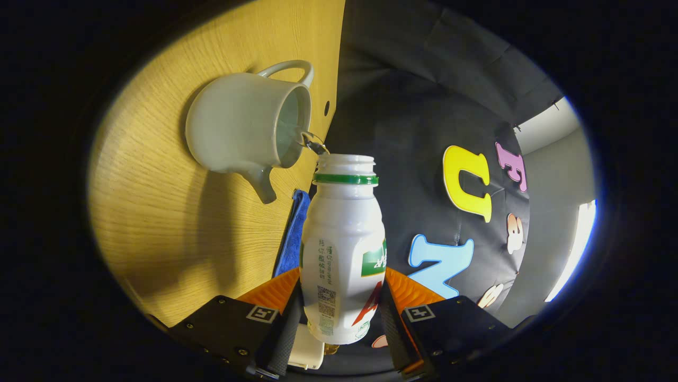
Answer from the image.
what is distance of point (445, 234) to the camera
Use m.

Estimated at 0.460m.

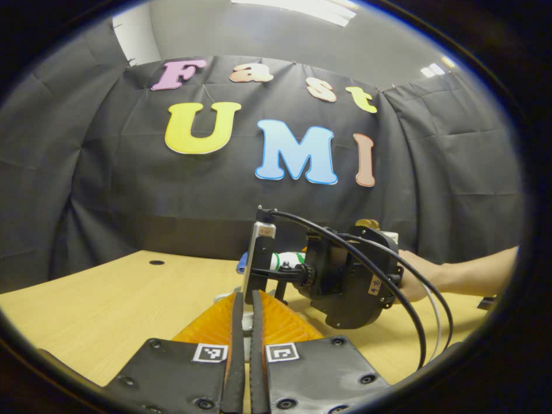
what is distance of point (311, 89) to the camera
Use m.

Estimated at 0.920m.

